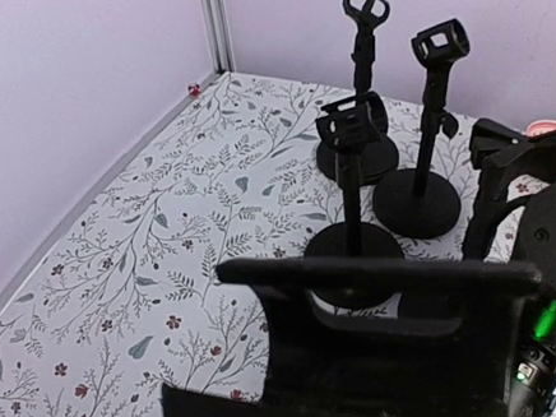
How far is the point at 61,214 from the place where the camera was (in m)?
0.595

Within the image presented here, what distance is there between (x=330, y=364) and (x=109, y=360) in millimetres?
413

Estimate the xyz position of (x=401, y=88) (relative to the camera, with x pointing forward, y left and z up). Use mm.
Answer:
(740, -217, 218)

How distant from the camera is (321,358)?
80 millimetres

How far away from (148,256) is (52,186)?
0.200 m

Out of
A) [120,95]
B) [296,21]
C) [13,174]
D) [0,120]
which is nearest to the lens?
[0,120]

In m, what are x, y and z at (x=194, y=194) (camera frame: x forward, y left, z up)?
(0.584, 0.113, 0.019)

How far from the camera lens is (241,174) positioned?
602 mm

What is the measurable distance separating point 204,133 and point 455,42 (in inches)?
16.95

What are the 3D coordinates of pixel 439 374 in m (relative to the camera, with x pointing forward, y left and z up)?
(0.068, -0.028, -0.029)

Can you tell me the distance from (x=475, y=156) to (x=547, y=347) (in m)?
0.136

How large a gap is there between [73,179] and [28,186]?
8.1 centimetres

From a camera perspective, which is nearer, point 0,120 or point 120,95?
point 0,120

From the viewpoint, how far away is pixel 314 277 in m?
0.070

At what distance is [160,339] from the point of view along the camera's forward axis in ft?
1.423

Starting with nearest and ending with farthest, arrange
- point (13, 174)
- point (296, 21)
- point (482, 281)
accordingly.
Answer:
point (482, 281) < point (13, 174) < point (296, 21)

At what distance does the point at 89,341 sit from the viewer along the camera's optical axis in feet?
1.442

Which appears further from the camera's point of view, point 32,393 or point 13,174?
point 13,174

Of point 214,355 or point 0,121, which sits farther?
point 0,121

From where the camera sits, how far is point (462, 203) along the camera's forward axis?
52.3cm

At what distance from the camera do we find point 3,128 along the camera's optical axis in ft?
1.554

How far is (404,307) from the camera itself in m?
0.415

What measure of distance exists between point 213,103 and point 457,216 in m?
0.456
